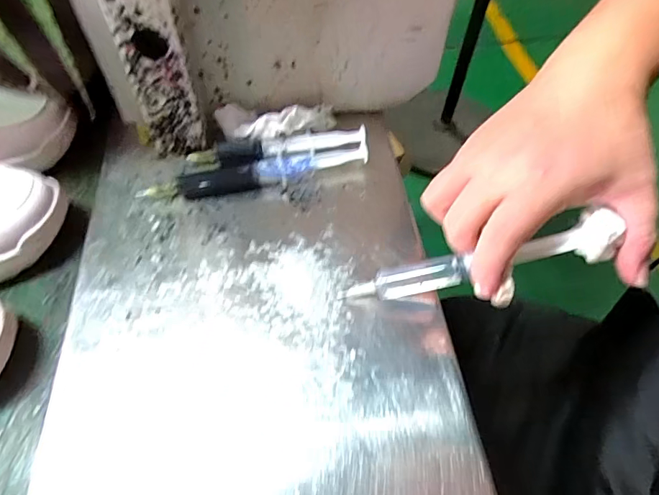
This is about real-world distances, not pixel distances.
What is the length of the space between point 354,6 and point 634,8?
0.176m

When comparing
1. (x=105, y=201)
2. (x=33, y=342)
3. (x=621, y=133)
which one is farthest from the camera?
(x=105, y=201)

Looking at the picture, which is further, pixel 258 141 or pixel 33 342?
pixel 258 141

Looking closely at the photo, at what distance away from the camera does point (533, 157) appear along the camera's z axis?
0.233 metres

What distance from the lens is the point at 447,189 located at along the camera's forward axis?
27.0cm

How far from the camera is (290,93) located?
1.225 ft

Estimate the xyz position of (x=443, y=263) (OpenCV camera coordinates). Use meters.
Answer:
(0.070, 0.010, 0.268)

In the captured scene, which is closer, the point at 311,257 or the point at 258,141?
the point at 311,257

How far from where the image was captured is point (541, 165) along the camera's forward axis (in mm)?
230

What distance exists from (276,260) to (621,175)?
0.211 meters

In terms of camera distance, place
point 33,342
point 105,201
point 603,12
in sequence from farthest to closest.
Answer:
point 105,201, point 33,342, point 603,12

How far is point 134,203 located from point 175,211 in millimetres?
32

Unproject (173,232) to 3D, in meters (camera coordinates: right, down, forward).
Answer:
(-0.113, -0.011, 0.317)

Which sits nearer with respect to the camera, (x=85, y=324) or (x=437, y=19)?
(x=85, y=324)

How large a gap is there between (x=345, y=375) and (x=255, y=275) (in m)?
0.091

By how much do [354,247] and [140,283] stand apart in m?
0.148

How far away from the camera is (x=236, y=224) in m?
0.320

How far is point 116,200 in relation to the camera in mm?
331

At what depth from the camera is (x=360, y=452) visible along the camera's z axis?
0.800ft

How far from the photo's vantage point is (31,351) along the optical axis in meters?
0.290

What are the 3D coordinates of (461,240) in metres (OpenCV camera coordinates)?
(0.079, -0.004, 0.263)

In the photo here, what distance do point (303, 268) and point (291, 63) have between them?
17.0cm

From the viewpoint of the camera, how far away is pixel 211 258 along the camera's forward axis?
30.5 centimetres
